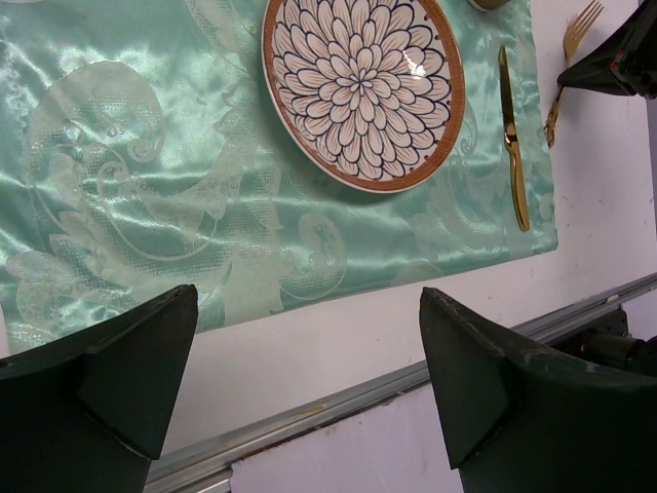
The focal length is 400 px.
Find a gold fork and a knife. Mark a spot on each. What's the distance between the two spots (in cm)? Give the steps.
Gold fork: at (578, 28), depth ~ 53.1 cm
Knife: at (511, 144), depth ~ 46.9 cm
Gap in the image plane ~ 20.9 cm
Depth gap = 53.1 - 46.9 = 6.2 cm
Distance = sqrt(gap in the image plane**2 + depth gap**2) = sqrt(20.9**2 + 6.2**2) = 21.8 cm
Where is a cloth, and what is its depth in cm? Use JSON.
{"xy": [154, 172], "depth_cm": 29.1}
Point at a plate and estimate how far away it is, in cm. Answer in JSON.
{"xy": [365, 84], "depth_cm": 36.6}
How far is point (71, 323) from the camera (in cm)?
26.8
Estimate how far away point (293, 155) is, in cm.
34.3
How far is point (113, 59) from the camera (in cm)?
27.9
